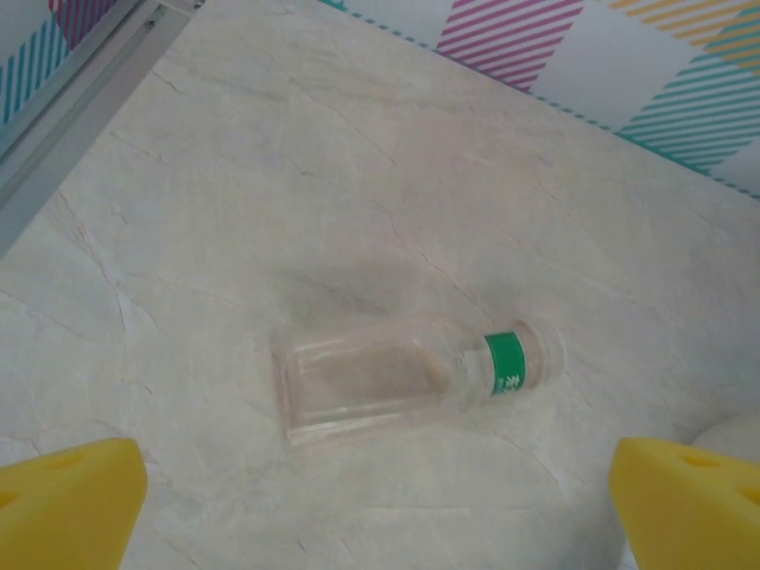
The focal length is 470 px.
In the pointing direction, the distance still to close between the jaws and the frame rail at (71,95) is 300 millimeters.
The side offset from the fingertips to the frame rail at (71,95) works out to 222 millimeters left.
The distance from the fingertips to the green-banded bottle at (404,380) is 195 millimeters.
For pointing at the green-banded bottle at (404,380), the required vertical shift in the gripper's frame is down.
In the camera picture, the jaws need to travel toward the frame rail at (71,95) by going up.
